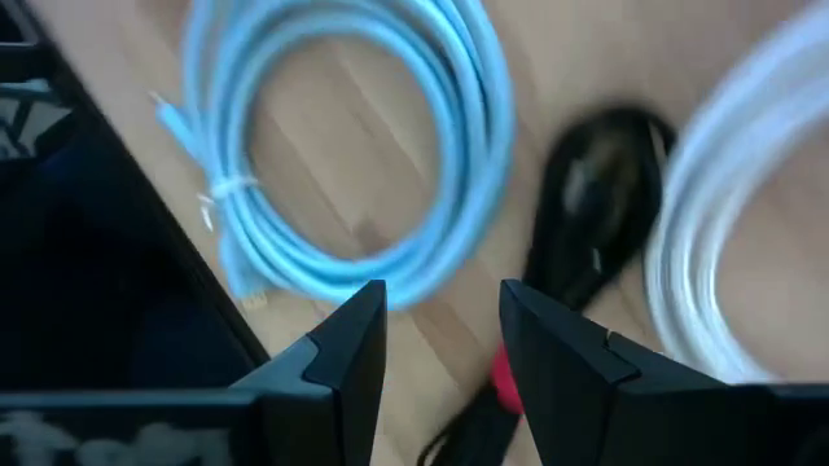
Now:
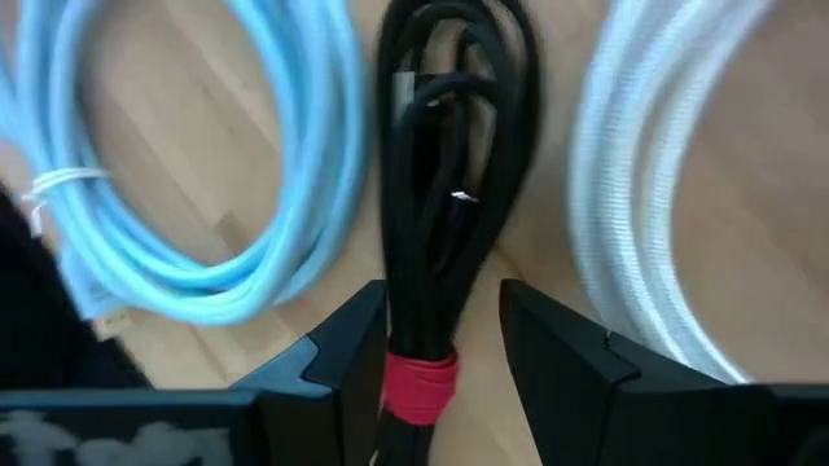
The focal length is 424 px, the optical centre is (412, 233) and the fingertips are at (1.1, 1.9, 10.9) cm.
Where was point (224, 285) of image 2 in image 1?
[363, 278]
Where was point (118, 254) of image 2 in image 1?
[273, 246]
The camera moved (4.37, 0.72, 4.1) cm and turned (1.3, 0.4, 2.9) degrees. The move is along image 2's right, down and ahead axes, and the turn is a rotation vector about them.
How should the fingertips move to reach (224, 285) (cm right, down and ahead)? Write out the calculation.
Same point in image 1: (363, 278)
Lens distortion: small
Without the rotation = (363, 278) rotated by (-1.3, -0.4, -2.9) degrees = (362, 290)
Parallax in x = 362 - 224 = 138 px
Pixels from centre = 362 - 412 = -50 px
Depth = (focal length · move right - pixels from centre · move ahead) / parallax = (424 · 4.37 - (-50) · 4.1) / 138 = (1852.88 - (-205)) / 138 = 2057.88 / 138 = 14.9 cm
Right of the camera = (x - centre x) · depth / focal length = (224 - 412) · 14.9 / 424 = -6.6 cm
Down from the camera = (y - centre y) · depth / focal length = (285 - 233) · 14.9 / 424 = 1.8 cm
Offset = (right, down, depth) - fingertips = (-6.6, 1.8, 14.9) - (1.1, 1.9, 10.9) = (-7.7, -0.1, 4.0) cm
Between the fingers? no
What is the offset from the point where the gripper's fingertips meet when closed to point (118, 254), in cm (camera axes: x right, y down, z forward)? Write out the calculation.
Same point in image 1: (273, 246)
Lens distortion: small
Without the rotation = (273, 246) rotated by (-1.3, -0.4, -2.9) degrees = (271, 263)
Parallax in x = 271 - 118 = 153 px
Pixels from centre = 271 - 412 = -141 px
Depth = (focal length · move right - pixels from centre · move ahead) / parallax = (424 · 4.37 - (-141) · 4.1) / 153 = (1852.88 - (-578.1)) / 153 = 2430.98 / 153 = 15.9 cm
Right of the camera ≈ -11.2 cm
Down from the camera ≈ 0.8 cm
Offset = (right, down, depth) - fingertips = (-11.2, 0.8, 15.9) - (1.1, 1.9, 10.9) = (-12.3, -1.1, 5.0) cm
Between the fingers? no
